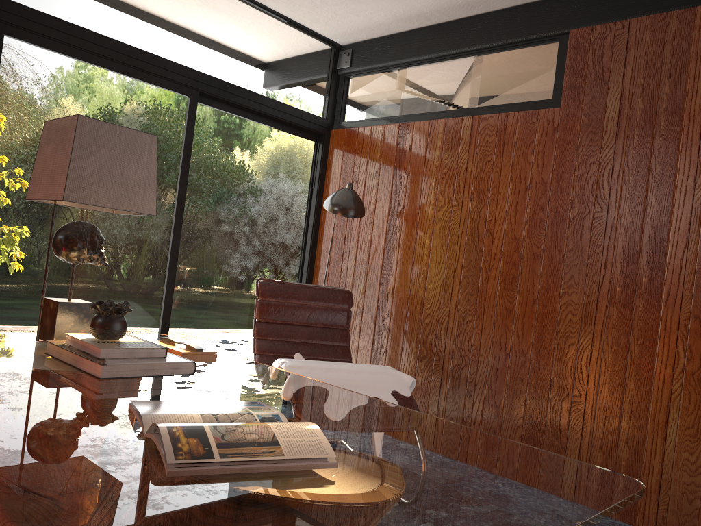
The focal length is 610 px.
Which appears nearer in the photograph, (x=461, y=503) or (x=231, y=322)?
(x=461, y=503)

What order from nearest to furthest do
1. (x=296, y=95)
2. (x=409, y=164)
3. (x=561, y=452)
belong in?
(x=561, y=452)
(x=409, y=164)
(x=296, y=95)

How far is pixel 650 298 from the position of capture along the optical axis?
9.12 ft

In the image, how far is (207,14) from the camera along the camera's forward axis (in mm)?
3542

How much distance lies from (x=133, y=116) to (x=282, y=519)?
289 centimetres

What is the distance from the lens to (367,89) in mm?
4164

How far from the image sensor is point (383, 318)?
3833 mm

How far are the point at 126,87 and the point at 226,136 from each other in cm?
69

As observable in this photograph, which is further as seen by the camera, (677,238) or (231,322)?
(231,322)

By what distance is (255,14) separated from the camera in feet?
12.4

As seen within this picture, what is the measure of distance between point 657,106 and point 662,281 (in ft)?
2.69

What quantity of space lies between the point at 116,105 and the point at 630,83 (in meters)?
2.59

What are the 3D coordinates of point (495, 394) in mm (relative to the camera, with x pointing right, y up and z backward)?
(778, -705, -3263)

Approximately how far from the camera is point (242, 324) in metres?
3.96

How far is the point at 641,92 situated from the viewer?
2.89 meters

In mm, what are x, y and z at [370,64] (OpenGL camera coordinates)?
(132, 1348, -4115)

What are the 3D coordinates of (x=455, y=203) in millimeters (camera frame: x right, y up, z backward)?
(614, 346, -3548)

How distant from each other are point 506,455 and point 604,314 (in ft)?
6.07

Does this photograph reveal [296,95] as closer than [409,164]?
No

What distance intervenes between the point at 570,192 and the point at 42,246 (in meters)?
2.65

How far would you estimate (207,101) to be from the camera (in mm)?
3631

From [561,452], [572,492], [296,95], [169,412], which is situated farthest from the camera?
[296,95]

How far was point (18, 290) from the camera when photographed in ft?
9.56
